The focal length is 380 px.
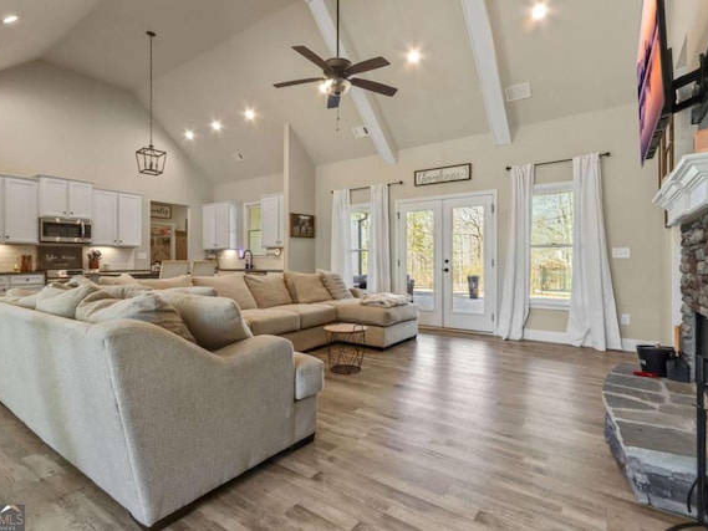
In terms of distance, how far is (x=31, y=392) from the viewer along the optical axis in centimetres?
208

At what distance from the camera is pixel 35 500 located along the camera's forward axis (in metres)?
1.70

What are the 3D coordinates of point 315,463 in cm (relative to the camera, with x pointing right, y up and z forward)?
(-21, -108, 207)

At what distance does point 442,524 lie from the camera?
1.61m

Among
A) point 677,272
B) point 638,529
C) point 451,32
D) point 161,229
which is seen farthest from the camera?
point 161,229

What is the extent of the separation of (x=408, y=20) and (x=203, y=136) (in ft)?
16.7

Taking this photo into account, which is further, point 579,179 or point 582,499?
point 579,179

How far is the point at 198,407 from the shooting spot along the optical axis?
1622mm

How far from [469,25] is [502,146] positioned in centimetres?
181

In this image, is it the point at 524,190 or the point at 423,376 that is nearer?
the point at 423,376

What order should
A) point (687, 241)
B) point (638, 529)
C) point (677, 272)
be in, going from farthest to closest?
point (677, 272) > point (687, 241) > point (638, 529)

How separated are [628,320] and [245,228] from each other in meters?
7.23

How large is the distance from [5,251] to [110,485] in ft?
21.4

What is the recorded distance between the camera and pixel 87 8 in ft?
15.9

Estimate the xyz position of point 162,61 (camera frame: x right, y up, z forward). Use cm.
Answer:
(-337, 358, 654)

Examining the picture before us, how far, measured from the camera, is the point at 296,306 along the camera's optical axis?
4832mm

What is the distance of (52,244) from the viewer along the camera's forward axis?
21.0 feet

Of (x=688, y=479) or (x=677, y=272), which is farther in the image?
(x=677, y=272)

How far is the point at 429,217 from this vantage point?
6.34 metres

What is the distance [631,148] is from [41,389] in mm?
6204

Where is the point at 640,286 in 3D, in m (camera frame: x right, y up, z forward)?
(3.55, -0.26, 4.81)

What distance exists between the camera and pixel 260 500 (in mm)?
1741

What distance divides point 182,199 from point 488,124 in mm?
6669
